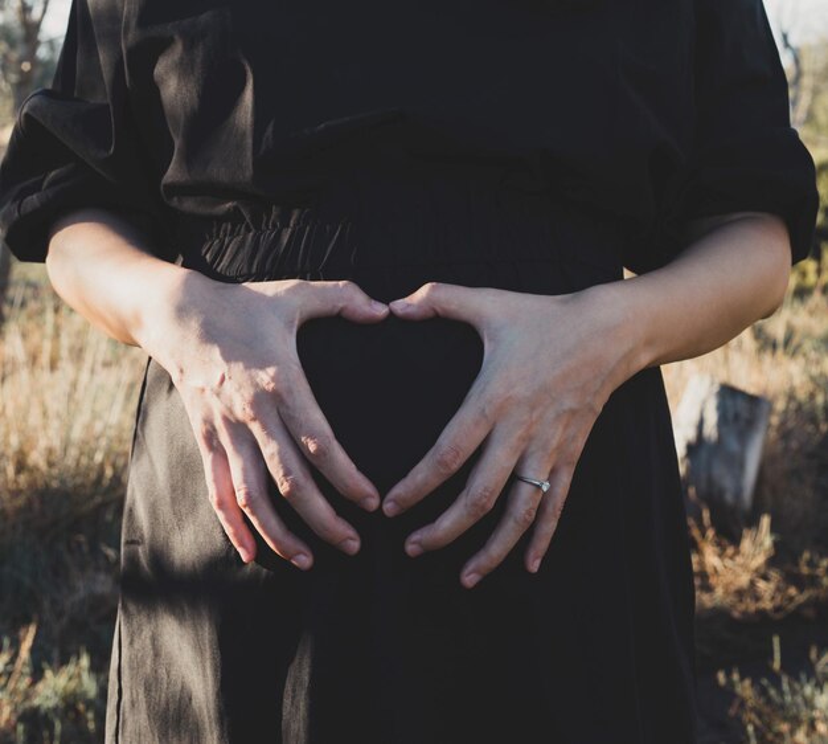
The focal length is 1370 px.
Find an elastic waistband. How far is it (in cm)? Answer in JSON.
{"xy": [401, 224], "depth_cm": 82.4}
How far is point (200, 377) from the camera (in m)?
0.794
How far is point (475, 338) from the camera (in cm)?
80.2
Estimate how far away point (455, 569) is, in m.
0.776
